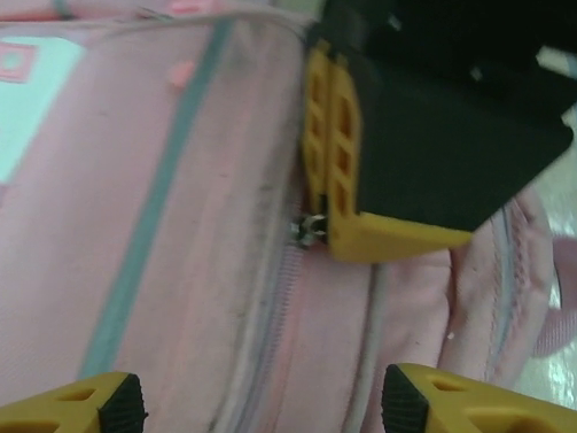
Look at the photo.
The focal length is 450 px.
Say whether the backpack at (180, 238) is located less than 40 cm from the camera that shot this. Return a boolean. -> true
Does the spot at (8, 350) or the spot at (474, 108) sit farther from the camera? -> spot at (8, 350)
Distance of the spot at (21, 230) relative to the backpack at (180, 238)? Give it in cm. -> 7.6
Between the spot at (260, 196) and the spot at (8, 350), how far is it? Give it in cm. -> 11.2
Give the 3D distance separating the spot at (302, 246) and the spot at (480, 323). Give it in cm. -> 7.6
